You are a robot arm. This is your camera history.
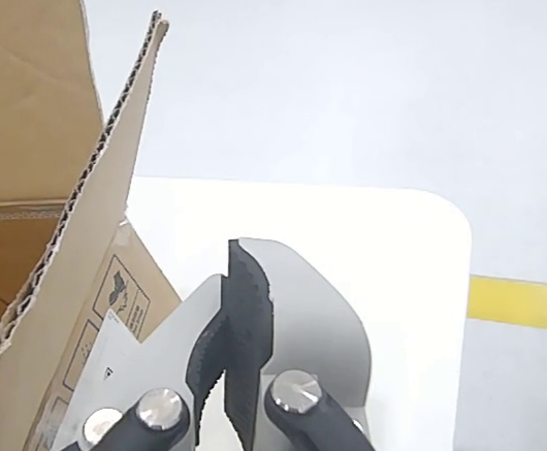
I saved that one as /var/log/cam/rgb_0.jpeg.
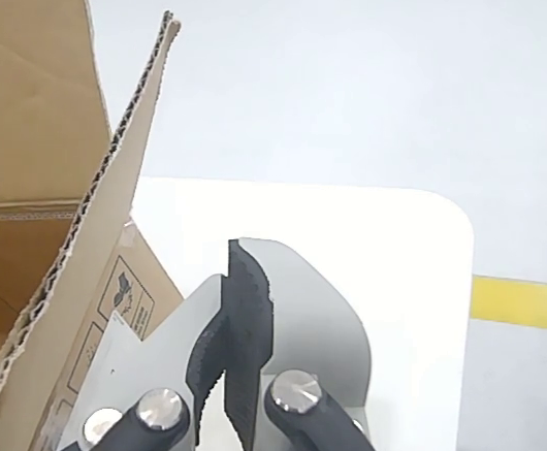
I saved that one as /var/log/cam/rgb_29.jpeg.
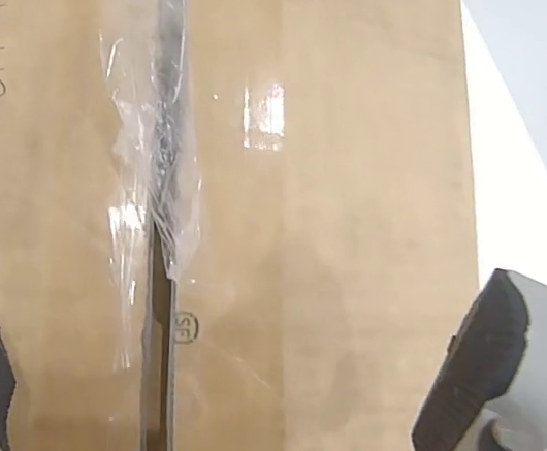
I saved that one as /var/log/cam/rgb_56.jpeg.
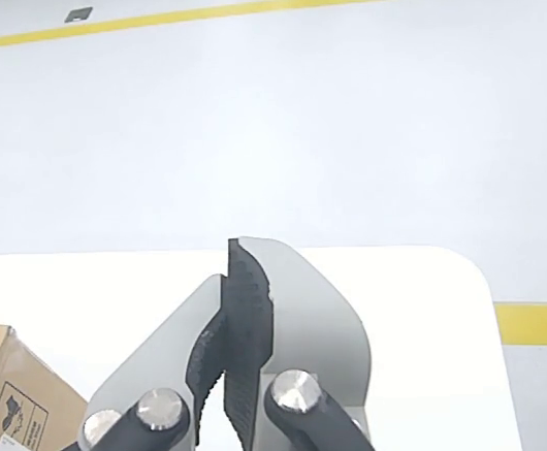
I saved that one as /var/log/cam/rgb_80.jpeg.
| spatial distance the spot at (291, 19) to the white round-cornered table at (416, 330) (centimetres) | 180.7 |
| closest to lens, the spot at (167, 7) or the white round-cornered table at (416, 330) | white round-cornered table at (416, 330) |
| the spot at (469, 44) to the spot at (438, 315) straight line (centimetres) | 158.0 |
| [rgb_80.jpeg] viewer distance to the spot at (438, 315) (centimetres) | 41.2 |
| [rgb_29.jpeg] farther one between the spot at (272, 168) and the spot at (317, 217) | spot at (272, 168) |
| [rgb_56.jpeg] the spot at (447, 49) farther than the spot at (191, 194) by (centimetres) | 5.5 |
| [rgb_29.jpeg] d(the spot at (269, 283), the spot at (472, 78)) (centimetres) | 146.9 |
